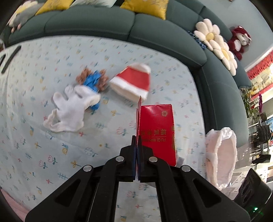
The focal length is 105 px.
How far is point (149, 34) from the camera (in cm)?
57.4
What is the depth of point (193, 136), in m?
0.268
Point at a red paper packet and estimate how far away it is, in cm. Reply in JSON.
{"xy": [158, 133], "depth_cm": 13.7}
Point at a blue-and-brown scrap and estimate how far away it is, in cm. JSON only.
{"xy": [94, 79], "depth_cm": 19.9}
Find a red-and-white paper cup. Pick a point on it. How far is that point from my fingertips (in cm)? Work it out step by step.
Where the fingertips would meet: pixel (136, 138), depth ≈ 13.1 cm
Red-and-white paper cup: pixel (133, 82), depth ≈ 22.9 cm
Ahead = object depth − fingertip depth = 22.9 − 13.1 = 9.8 cm
Right of the fingertips ≈ -0.7 cm
Down from the fingertips ≈ -9.9 cm
Distance = √(ahead² + right² + down²) = √(9.8² + (-0.7)² + (-9.9)²) = 13.9 cm
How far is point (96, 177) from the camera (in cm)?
6.2
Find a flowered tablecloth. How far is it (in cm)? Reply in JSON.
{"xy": [51, 153], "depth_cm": 14.4}
